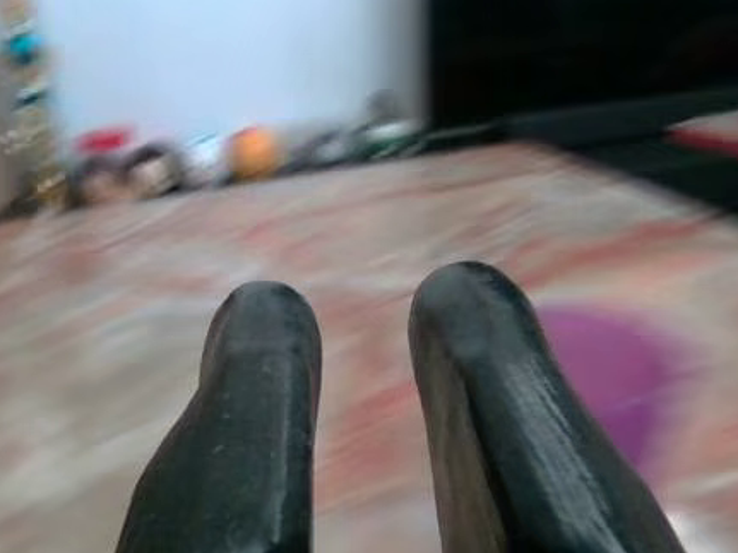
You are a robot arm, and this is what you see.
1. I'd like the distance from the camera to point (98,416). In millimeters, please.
378 millimeters or so.
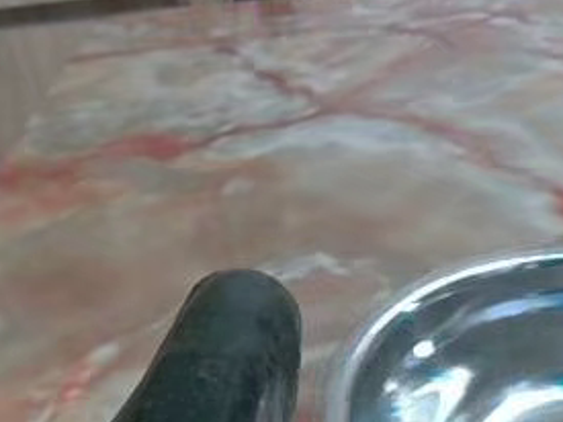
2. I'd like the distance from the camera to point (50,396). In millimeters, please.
308 millimeters or so.
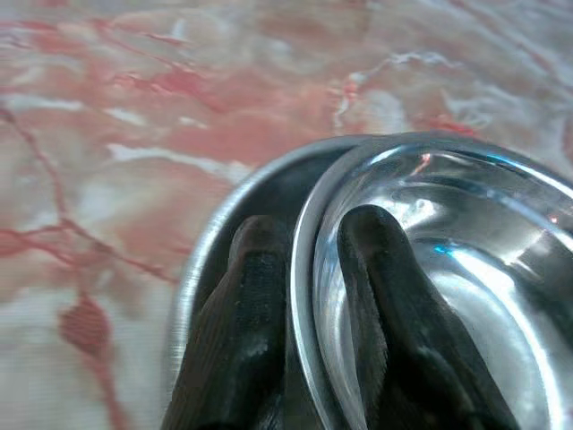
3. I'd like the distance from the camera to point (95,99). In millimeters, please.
196 millimeters or so.
